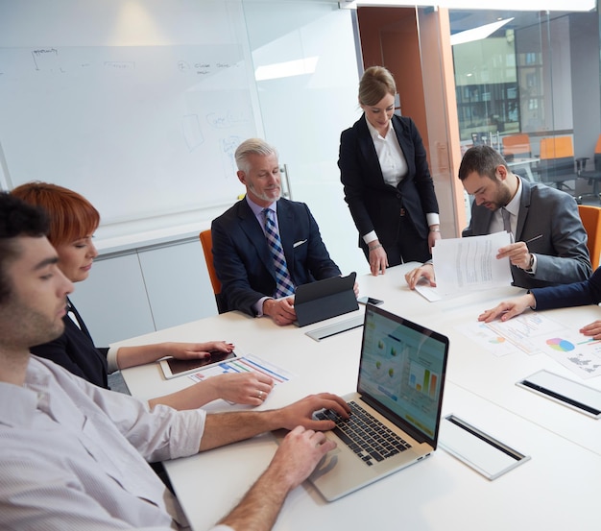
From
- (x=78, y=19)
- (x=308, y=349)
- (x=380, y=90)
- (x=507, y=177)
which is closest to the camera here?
(x=308, y=349)

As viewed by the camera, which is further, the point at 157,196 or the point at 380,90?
the point at 157,196

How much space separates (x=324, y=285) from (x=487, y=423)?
2.92 ft

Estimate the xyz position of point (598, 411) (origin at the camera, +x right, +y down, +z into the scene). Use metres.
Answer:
(0.66, 0.32, 1.10)

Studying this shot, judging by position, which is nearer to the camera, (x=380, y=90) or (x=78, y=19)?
(x=380, y=90)

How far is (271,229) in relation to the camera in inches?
92.0

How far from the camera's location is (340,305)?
6.37ft

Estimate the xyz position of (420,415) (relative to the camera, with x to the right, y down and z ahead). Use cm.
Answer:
(25, 31, 103)

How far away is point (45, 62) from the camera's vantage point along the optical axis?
10.8 feet

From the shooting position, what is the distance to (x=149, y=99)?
3643 mm

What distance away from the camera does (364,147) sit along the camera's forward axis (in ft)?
8.97

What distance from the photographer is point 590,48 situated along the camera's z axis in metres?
4.48

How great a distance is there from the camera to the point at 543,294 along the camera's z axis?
5.50 ft

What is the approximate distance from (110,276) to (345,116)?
2.38m

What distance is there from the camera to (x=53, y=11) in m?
3.26

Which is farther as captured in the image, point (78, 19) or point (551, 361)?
point (78, 19)

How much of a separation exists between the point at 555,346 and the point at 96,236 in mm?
3146

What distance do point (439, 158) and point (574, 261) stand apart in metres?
2.88

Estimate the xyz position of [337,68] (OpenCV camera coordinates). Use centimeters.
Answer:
(32, -168, 425)

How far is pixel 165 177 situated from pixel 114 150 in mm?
404

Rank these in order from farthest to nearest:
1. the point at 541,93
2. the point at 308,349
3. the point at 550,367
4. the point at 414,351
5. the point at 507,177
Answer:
the point at 541,93
the point at 507,177
the point at 308,349
the point at 550,367
the point at 414,351

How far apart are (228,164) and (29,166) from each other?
4.60 feet

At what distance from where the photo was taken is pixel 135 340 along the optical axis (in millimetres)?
2041
